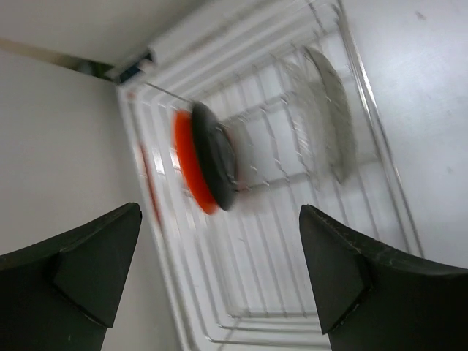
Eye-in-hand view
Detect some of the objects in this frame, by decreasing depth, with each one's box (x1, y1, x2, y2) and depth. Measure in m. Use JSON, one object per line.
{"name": "white wire dish rack", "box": [121, 0, 423, 350], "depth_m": 0.468}
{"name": "black plate", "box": [192, 102, 237, 211], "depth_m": 0.345}
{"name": "orange plate", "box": [173, 110, 218, 214], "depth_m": 0.330}

